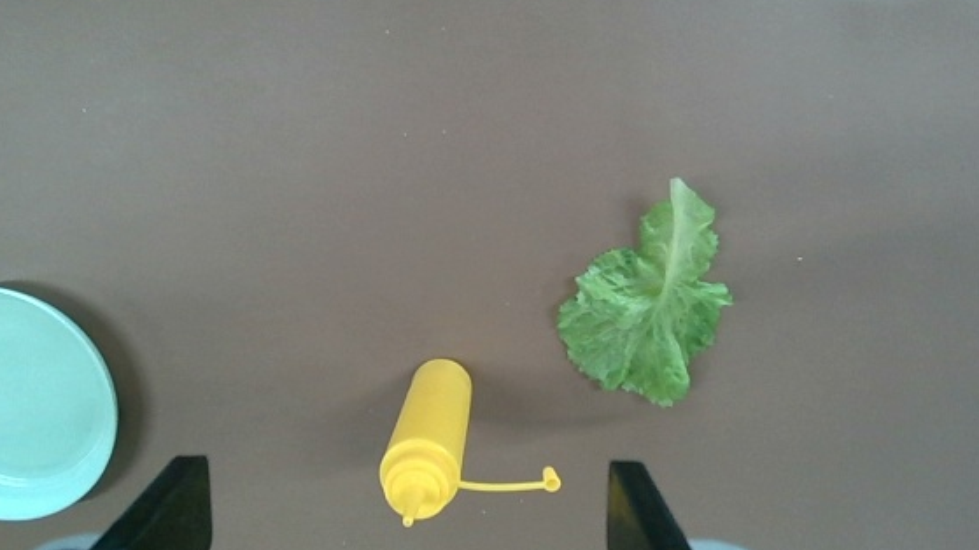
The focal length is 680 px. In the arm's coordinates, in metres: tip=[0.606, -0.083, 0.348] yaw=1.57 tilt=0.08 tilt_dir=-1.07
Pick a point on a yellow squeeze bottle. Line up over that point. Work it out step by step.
Yellow squeeze bottle: at (422, 463)
Going straight down, the gripper lands at: (474, 236)
Offset right in the picture ≈ -0.025 m
Offset up in the picture ≈ -0.107 m
Picture right, in the arm's axes = (cos(yaw), sin(yaw)) = (cos(1.57), sin(1.57)) = (0.001, 1.000)
Picture up, in the arm's axes = (-sin(yaw), cos(yaw)) = (-1.000, 0.001)
Move = offset right × picture right + offset up × picture up = -0.025 × (0.001, 1.000) + (-0.107) × (-1.000, 0.001) = (0.107, -0.025) m
Target = tip + move = (0.606, -0.083) + (0.107, -0.025) = (0.713, -0.108) m
Distance to move = √(0.107² + (-0.025)²) = 0.110 m
Lined up before the move (within 0.02 m)? 0.110 ≥ 0.02, so no
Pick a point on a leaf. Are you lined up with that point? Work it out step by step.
Leaf: at (640, 314)
Going straight down, the gripper lands at: (474, 236)
Offset right in the picture ≈ 0.121 m
Offset up in the picture ≈ -0.055 m
Picture right, in the arm's axes = (cos(yaw), sin(yaw)) = (cos(1.57), sin(1.57)) = (0.001, 1.000)
Picture up, in the arm's axes = (-sin(yaw), cos(yaw)) = (-1.000, 0.001)
Move = offset right × picture right + offset up × picture up = 0.121 × (0.001, 1.000) + (-0.055) × (-1.000, 0.001) = (0.055, 0.121) m
Target = tip + move = (0.606, -0.083) + (0.055, 0.121) = (0.661, 0.038) m
Distance to move = √(0.055² + 0.121²) = 0.133 m
Lined up (within 0.02 m)? 0.133 ≥ 0.02, so no
